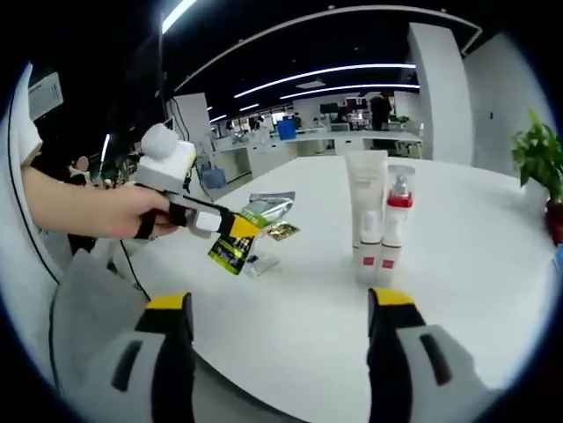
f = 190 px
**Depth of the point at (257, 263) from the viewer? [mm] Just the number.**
340

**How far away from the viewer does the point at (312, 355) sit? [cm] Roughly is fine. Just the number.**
16

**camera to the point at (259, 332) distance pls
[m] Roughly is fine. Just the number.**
0.21

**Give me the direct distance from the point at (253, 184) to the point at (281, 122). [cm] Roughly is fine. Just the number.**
241

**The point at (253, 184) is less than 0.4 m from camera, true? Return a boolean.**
False

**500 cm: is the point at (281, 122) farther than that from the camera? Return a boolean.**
False

